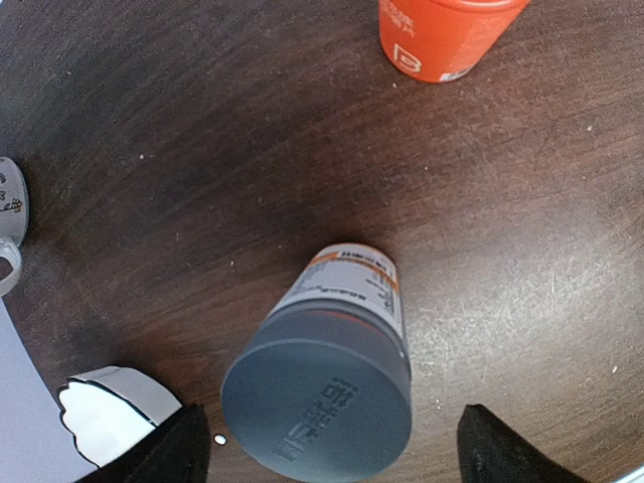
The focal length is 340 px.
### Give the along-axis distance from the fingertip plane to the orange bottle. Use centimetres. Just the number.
5.7

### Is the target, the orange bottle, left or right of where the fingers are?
right

